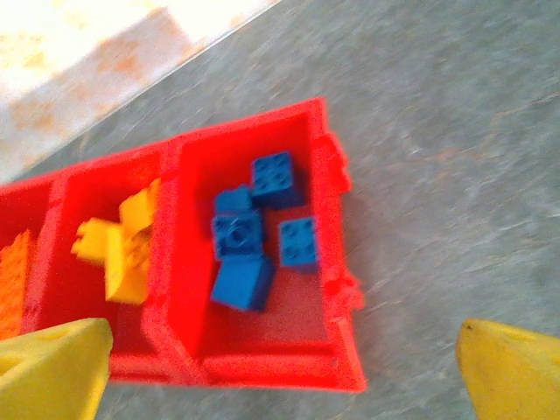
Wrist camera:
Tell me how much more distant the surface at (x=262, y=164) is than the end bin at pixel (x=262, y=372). 1.8 in
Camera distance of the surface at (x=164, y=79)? 16.5 in
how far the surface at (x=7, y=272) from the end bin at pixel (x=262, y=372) 10.8 in
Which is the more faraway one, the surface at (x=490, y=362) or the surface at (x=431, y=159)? the surface at (x=431, y=159)
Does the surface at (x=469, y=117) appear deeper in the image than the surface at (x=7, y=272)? no
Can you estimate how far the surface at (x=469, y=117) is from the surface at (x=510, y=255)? 4.3 in
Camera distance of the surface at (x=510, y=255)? 8.8 in
